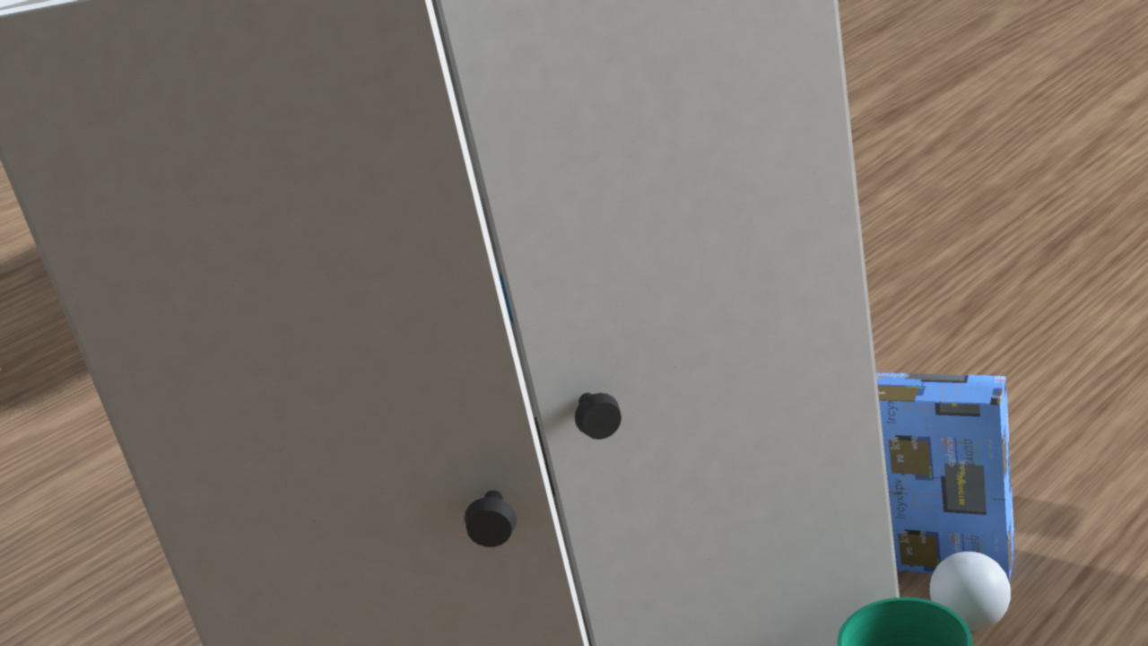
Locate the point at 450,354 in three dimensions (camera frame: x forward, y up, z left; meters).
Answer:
(0.684, -0.016, 0.063)

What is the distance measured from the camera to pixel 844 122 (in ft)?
2.56

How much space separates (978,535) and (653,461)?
0.33 m

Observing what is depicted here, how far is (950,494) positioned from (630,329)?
0.35m

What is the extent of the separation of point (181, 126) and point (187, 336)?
113mm

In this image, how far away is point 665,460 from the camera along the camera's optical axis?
2.729ft

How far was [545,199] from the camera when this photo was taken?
738 millimetres

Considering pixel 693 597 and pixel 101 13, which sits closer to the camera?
pixel 101 13

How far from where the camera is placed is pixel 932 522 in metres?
1.02

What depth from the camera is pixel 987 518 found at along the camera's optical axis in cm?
100.4

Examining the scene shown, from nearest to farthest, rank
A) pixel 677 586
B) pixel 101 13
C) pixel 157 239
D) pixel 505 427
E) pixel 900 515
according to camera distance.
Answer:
pixel 101 13, pixel 157 239, pixel 505 427, pixel 677 586, pixel 900 515

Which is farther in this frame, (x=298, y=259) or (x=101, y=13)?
(x=298, y=259)

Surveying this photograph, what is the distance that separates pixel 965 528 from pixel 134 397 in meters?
0.62

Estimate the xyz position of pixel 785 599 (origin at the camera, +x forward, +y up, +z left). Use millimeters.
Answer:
(909, -188, -143)

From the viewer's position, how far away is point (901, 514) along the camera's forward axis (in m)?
1.03

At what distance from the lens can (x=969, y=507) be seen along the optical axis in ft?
3.30

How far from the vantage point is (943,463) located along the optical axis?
3.261 ft

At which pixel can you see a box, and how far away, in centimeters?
[947, 467], 99.5 centimeters
